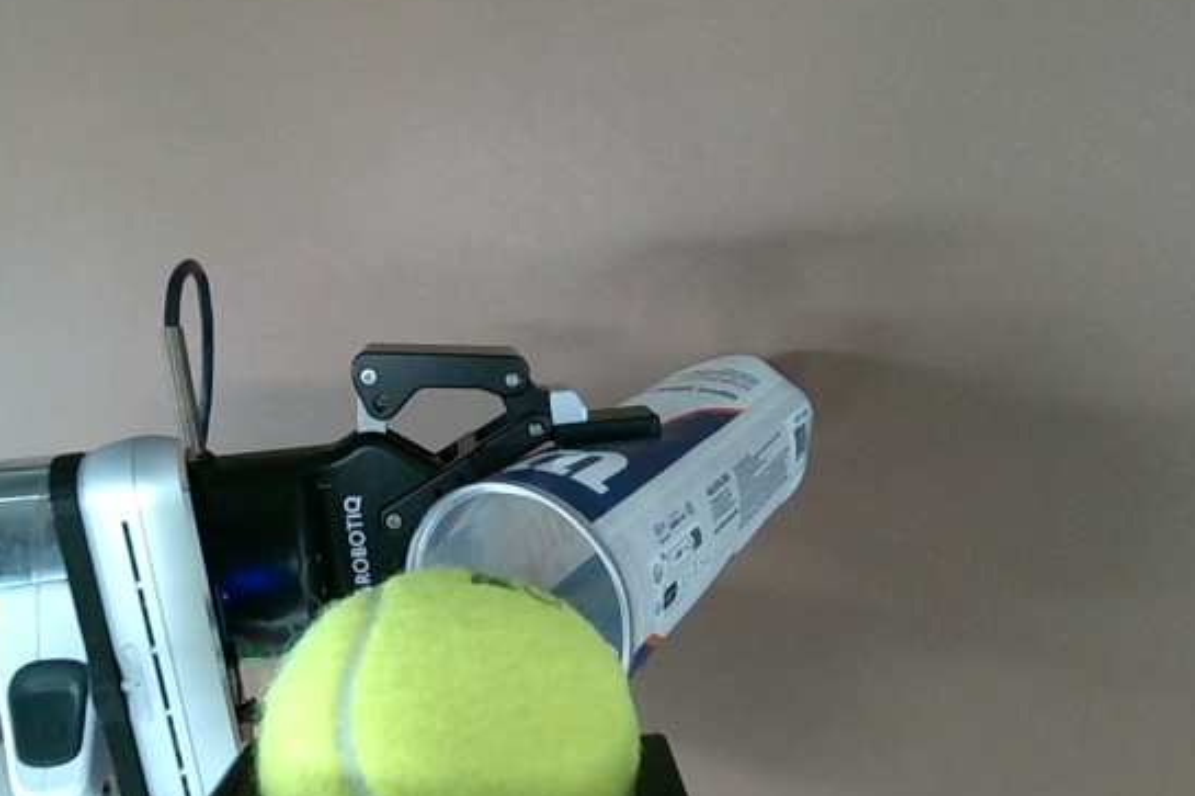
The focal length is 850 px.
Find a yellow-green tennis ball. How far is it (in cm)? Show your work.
Location: (444, 766)
Opposite edges: (257, 776), (636, 776)
Size in pixels = 636 - 257 = 379 px
True size ~ 5.7 cm
Distance = focal length * true size / size in pixels = 850 * 5.7 / 379 = 12.8 cm
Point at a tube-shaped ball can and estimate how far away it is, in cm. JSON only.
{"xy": [685, 492], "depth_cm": 26.2}
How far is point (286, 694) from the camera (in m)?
0.126
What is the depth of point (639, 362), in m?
0.420
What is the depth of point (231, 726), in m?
0.252
